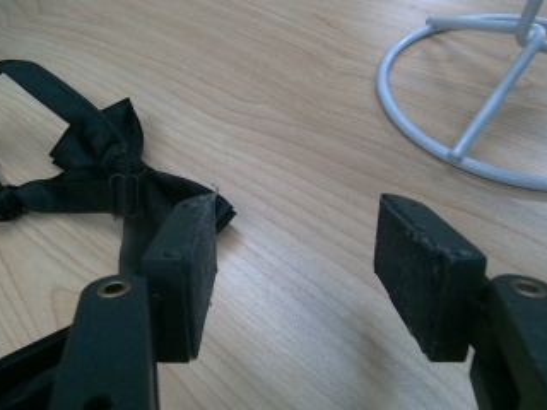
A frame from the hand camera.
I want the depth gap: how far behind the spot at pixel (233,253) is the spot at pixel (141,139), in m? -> My estimate is 0.031 m.
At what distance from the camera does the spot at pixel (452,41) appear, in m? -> I'd say 0.218 m.
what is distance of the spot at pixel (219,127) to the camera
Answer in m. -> I'd say 0.188 m.
